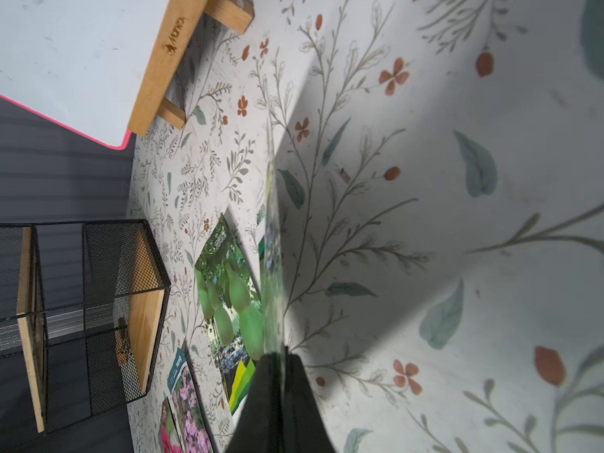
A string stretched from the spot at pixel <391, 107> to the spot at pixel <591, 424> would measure 13 cm.
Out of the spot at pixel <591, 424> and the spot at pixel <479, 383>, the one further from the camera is the spot at pixel <479, 383>.
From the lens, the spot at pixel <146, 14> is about 20 cm away.
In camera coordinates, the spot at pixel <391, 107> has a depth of 13 cm.
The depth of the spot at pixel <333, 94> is 16 cm.
